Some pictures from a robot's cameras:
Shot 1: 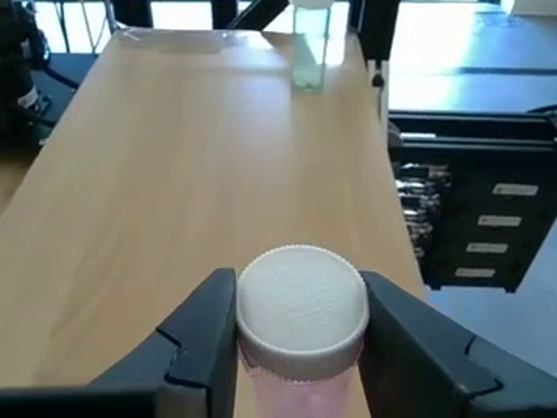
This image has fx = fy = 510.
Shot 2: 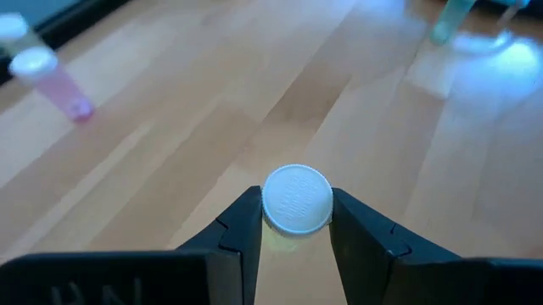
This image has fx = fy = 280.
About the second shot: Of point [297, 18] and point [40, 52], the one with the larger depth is point [297, 18].
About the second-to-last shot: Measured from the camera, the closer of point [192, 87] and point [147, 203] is point [147, 203].
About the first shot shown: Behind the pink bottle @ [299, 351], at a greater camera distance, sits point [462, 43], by 2.678 metres.
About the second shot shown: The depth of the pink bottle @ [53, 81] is 0.213 metres.
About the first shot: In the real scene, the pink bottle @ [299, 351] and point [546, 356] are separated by 1.465 metres, point to point.
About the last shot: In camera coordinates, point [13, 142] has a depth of 0.238 metres.
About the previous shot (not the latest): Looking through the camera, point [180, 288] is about 0.213 metres away.
